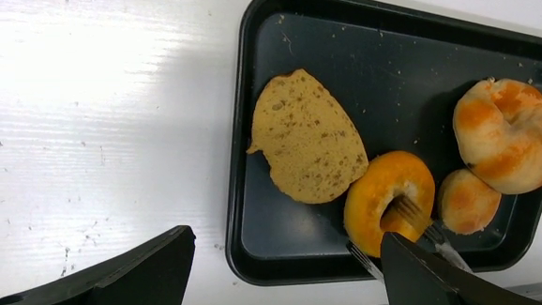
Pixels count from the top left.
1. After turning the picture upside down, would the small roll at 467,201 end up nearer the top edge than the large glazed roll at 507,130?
yes
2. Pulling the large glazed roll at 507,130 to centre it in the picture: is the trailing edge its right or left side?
right
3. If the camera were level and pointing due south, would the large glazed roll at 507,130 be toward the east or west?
west
